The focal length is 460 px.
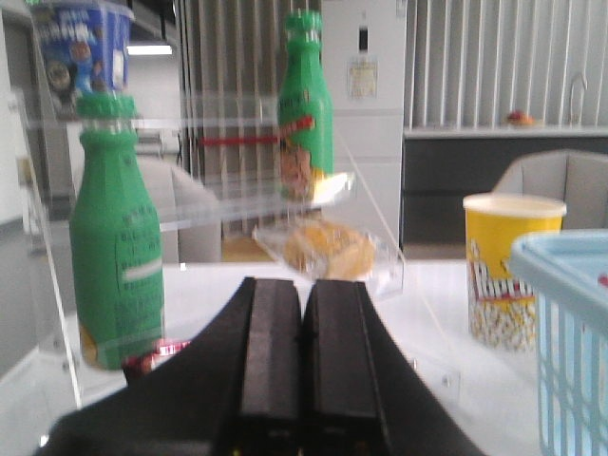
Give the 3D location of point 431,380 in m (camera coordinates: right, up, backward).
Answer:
(0.142, -0.194, -0.525)

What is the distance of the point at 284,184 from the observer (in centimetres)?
52.9

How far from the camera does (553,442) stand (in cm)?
37.1

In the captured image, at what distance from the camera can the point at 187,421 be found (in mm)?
65

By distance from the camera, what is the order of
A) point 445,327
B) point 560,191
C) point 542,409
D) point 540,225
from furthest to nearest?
1. point 560,191
2. point 445,327
3. point 540,225
4. point 542,409

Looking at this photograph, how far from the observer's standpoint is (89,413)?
0.064 m

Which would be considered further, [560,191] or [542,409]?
[560,191]

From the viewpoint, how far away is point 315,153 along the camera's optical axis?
0.531 meters

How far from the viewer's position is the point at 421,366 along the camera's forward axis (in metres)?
0.555

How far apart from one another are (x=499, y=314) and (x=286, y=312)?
55.3 cm

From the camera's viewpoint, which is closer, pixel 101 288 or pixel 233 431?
pixel 233 431

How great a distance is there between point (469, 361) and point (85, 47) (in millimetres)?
540

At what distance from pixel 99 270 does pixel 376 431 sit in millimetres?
320

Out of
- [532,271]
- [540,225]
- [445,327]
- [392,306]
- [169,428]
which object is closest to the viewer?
[169,428]

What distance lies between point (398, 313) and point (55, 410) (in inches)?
17.97

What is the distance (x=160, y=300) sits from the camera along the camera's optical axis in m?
0.379

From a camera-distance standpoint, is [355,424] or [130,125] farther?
[130,125]

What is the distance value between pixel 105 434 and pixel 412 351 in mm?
573

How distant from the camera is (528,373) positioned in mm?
537

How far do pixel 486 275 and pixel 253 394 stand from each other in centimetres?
56.1

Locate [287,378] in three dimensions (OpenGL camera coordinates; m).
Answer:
(-0.003, -0.029, -0.079)

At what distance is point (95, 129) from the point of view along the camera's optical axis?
33.8 centimetres

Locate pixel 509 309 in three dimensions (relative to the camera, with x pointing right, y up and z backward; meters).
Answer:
(0.252, -0.126, -0.576)
